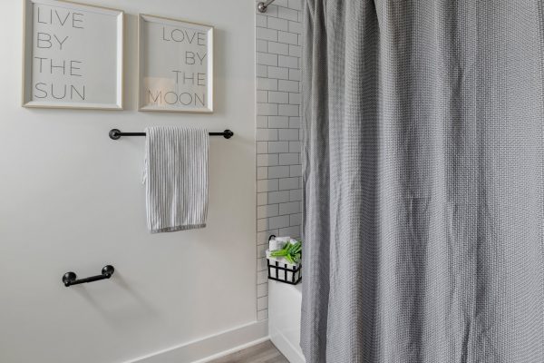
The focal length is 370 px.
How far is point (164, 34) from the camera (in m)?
1.864
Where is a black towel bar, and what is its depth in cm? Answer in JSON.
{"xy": [119, 133], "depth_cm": 175.8}
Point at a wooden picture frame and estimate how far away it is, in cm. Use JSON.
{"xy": [174, 65], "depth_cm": 189.3}
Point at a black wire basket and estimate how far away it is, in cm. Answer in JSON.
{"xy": [284, 270], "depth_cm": 208.0}
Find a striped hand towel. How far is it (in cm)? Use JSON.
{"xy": [176, 178], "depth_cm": 179.9}
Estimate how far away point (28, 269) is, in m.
1.648
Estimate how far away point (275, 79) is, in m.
2.197
